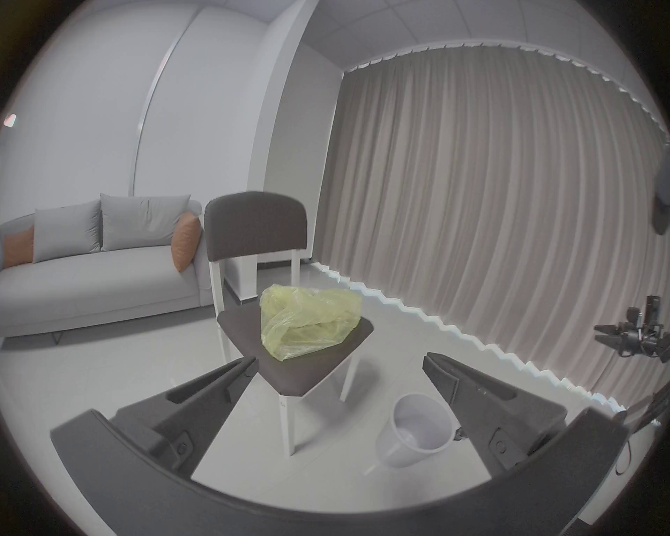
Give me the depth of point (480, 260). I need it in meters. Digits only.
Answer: 1.191
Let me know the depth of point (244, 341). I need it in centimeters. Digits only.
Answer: 40.5
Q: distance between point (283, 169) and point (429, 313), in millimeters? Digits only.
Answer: 2093
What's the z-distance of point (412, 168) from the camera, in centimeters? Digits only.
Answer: 144.5
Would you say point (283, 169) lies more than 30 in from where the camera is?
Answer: Yes
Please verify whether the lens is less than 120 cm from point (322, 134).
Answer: No
